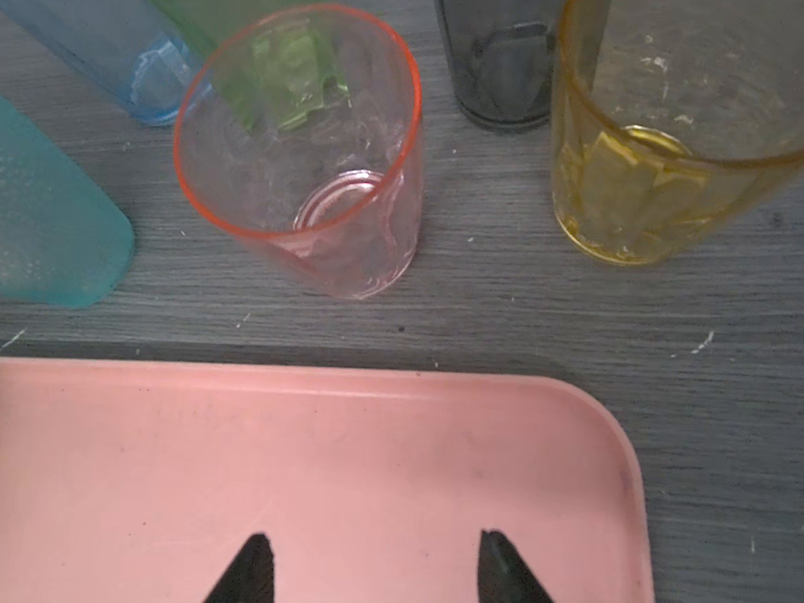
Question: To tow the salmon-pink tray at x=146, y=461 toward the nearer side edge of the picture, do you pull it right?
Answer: no

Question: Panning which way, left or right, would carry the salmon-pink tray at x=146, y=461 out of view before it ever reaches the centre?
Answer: right

